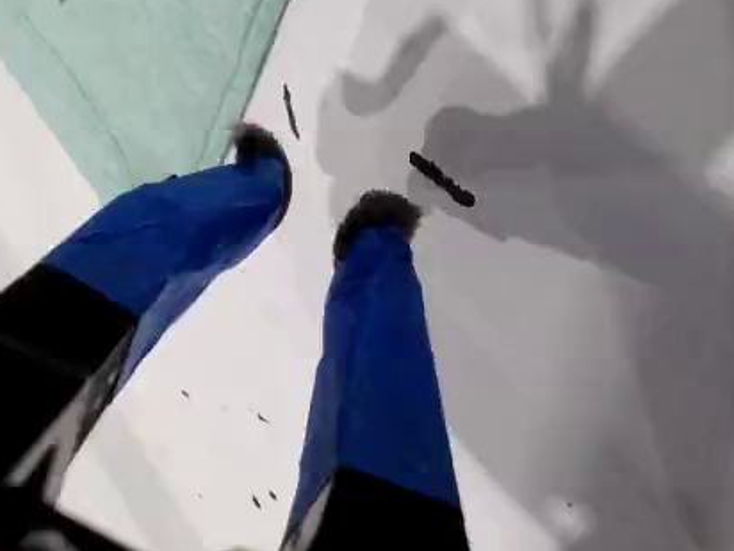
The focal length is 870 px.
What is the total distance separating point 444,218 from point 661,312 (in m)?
0.047

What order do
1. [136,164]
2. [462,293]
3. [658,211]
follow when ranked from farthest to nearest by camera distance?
1. [136,164]
2. [462,293]
3. [658,211]

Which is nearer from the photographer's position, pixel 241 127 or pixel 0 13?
pixel 241 127

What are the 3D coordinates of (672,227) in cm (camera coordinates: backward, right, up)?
(-14.8, 5.1, 0.8)

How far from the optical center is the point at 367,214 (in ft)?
0.629

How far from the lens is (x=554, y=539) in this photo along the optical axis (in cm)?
18.4

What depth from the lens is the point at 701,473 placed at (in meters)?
0.158

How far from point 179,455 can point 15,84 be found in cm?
12.8

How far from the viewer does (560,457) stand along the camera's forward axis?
0.177m

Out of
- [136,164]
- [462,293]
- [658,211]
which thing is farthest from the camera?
[136,164]

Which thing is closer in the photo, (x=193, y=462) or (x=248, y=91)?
(x=248, y=91)

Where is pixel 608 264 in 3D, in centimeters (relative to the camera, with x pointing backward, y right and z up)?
(-15.8, 4.3, 0.2)

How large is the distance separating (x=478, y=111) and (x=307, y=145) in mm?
47

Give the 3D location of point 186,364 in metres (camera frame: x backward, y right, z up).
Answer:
(-0.258, -0.054, -0.027)

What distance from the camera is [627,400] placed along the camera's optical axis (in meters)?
0.163

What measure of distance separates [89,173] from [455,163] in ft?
0.435

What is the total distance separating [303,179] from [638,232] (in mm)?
80

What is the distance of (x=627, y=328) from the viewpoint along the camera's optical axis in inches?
6.25

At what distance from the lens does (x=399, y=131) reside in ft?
0.590

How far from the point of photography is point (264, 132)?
20.6cm

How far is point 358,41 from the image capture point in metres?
0.180

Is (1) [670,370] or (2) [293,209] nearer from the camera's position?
(1) [670,370]

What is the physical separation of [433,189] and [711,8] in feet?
0.204
